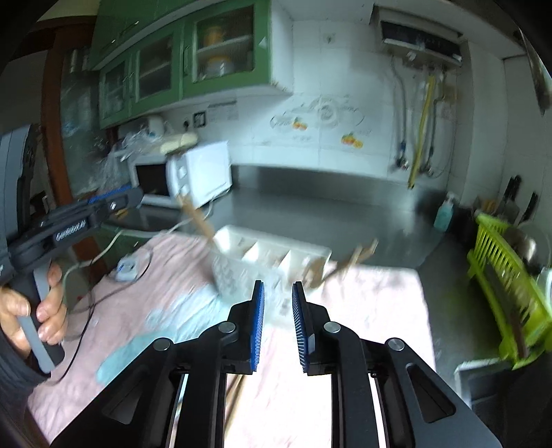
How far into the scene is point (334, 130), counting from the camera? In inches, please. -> The camera is 33.2 in from point (334, 130).
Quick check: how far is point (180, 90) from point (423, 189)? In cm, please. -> About 113.0 cm.
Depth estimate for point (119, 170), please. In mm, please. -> I'd say 957 mm.
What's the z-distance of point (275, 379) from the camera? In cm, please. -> The depth is 26.8 cm.
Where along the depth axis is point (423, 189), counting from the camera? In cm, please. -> About 80.6 cm from the camera.
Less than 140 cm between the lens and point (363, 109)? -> yes
